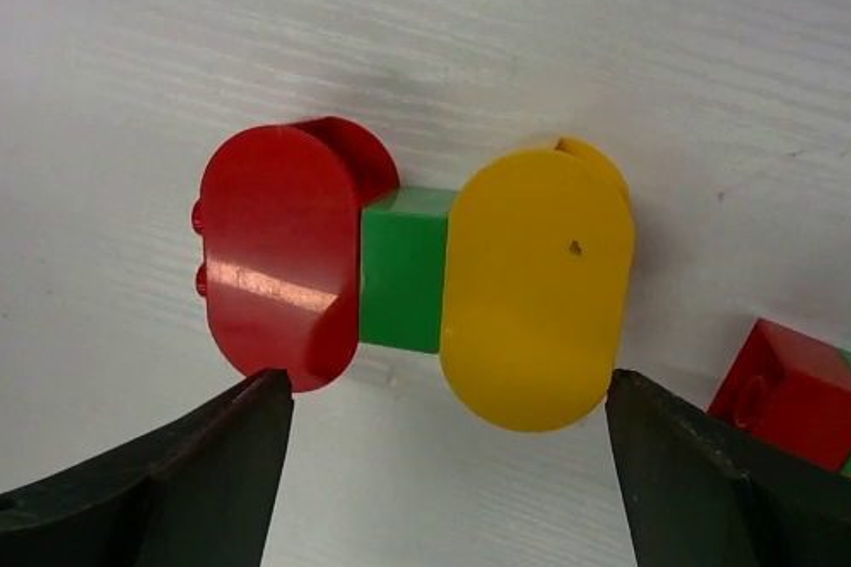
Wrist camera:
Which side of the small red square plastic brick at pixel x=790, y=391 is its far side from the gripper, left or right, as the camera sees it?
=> Right
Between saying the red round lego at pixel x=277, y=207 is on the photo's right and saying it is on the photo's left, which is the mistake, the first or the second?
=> The first
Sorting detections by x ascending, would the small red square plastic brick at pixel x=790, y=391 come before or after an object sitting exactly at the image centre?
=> After
